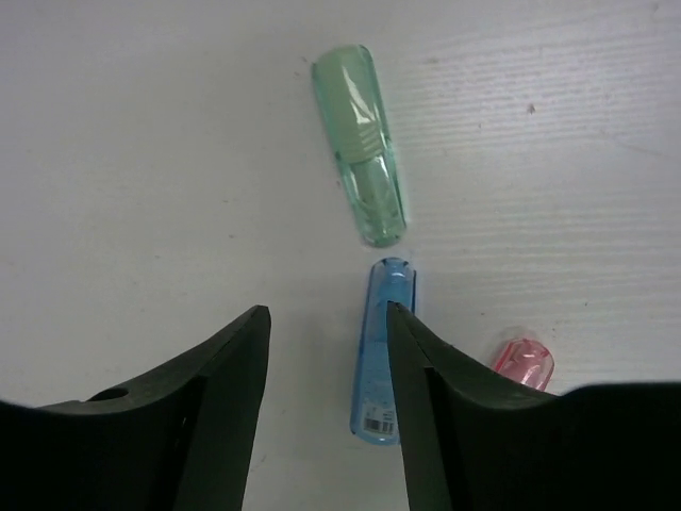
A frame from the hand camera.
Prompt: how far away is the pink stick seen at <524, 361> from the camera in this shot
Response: It's about 176 mm away.

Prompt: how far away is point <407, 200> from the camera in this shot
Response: It's about 189 mm away.

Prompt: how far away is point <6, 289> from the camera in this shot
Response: It's about 249 mm away.

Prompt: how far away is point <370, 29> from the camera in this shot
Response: It's about 185 mm away.

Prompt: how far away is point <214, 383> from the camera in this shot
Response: It's about 85 mm away.

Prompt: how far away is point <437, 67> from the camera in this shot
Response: It's about 181 mm away.

